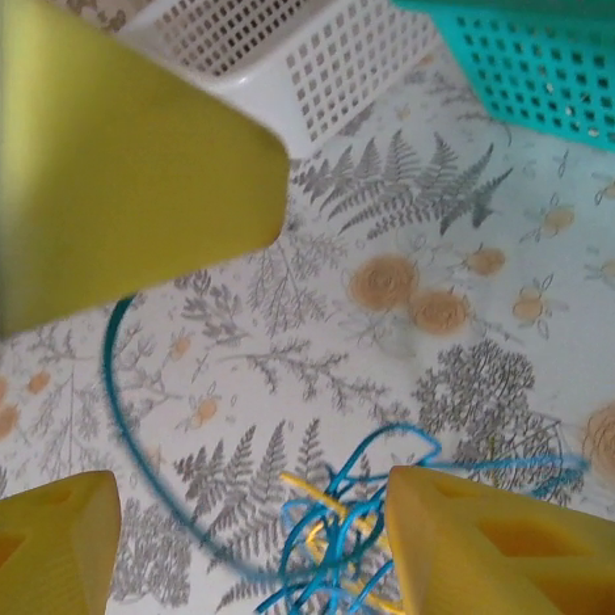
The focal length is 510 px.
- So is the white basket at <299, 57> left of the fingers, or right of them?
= right
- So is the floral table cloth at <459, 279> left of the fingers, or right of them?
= right
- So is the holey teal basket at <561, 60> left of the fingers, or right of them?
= right
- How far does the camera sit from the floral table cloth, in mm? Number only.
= 281
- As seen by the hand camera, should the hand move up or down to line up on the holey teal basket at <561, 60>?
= up
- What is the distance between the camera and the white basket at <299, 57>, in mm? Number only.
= 323
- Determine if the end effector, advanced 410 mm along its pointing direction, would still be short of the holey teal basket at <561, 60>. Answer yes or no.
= No.
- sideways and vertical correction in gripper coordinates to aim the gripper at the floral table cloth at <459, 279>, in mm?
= right by 118 and down by 37
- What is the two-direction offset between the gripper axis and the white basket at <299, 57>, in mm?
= right by 35 and up by 75
